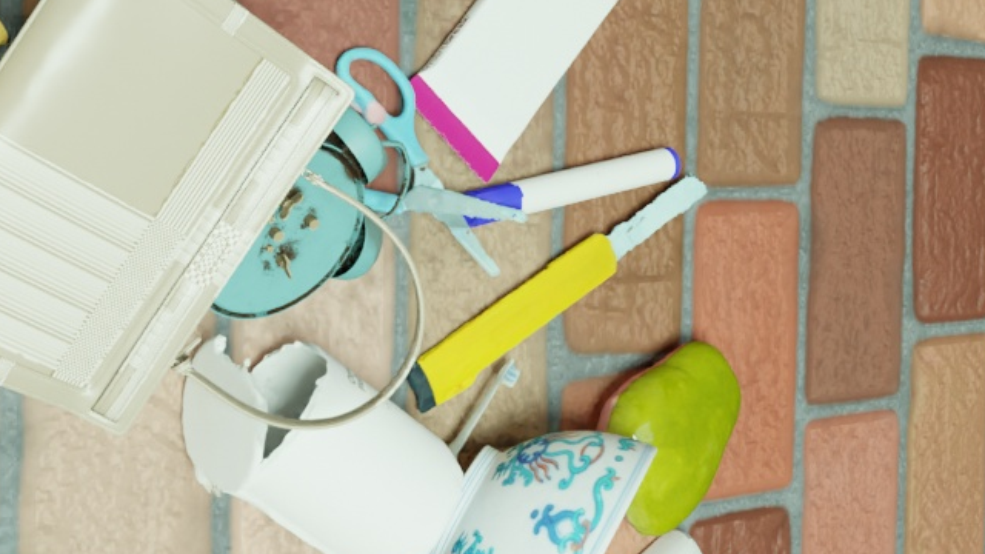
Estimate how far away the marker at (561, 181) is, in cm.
75.6
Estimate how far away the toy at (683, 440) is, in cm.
78.2
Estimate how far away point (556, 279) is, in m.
0.748
